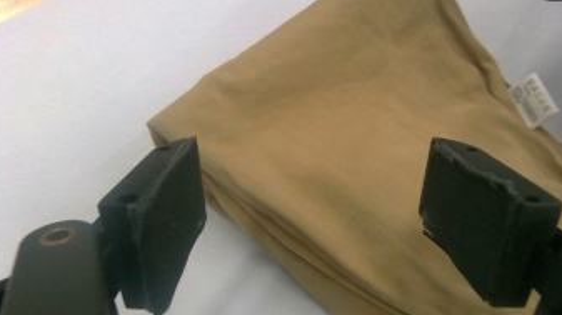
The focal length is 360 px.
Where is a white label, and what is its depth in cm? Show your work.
Location: (536, 99)
Edge pixels: (521, 81), (545, 119)
Size in the image = √((545 − 521)² + (119 − 81)²) = 45 px
Real size ≈ 2.5 cm
Distance = focal length × real size ÷ size in the image = 360 × 2.5 ÷ 45 = 20.0 cm
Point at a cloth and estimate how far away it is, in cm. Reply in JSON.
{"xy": [314, 165], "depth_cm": 16.7}
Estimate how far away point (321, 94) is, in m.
0.188
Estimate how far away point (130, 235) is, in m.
0.073
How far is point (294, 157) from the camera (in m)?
0.169
